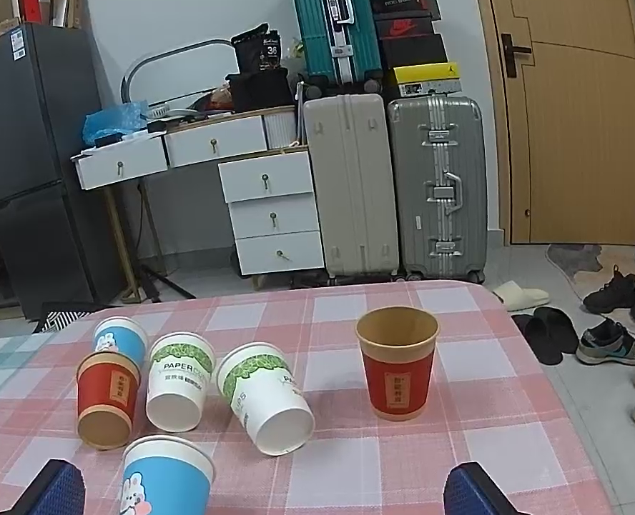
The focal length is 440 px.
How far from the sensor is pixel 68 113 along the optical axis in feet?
6.16

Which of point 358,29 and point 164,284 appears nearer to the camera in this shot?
point 358,29

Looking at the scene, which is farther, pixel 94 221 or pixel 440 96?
pixel 94 221

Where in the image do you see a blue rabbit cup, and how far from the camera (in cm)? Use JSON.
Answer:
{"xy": [164, 506], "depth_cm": 23.7}

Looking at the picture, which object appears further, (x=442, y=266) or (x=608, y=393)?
(x=442, y=266)

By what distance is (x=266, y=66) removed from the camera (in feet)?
5.55

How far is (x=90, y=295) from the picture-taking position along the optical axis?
6.539 ft

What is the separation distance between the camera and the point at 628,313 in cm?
152.9

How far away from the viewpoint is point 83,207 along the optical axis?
194.4 cm

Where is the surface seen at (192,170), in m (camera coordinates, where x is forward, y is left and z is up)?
(2.224, 0.638, 0.475)

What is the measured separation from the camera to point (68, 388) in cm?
45.9

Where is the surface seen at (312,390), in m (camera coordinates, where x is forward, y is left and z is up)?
(0.429, 0.003, -0.133)

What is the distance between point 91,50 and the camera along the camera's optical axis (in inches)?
81.57

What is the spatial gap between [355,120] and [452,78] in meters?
0.47

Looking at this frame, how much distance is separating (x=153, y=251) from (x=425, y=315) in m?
2.25

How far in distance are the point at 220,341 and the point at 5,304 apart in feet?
8.45

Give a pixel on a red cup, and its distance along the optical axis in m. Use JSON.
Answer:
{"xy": [106, 397], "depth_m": 0.364}

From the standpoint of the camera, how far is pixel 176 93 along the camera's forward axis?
7.012ft

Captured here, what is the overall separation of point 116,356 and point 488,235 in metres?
2.31
